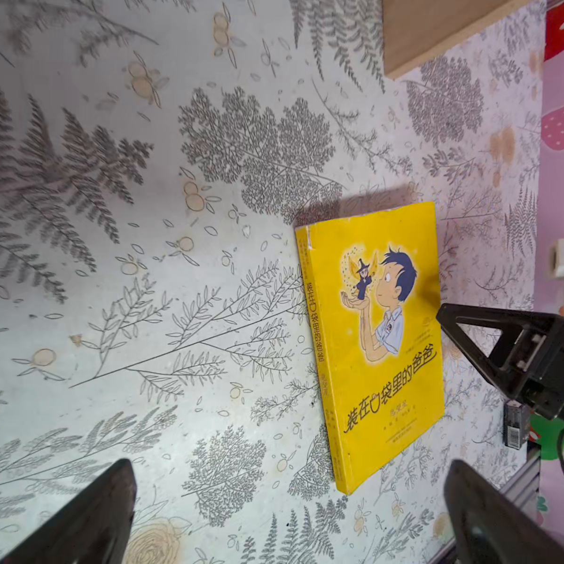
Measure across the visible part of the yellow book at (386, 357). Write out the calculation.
Physical size: about 21.1 cm
Opposite edges: (364, 215), (401, 450)
Size in pixels = sqrt((401 - 364)^2 + (450 - 215)^2) = 238 px
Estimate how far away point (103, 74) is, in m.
0.16
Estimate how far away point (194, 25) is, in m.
0.18
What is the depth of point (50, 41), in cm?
14.6
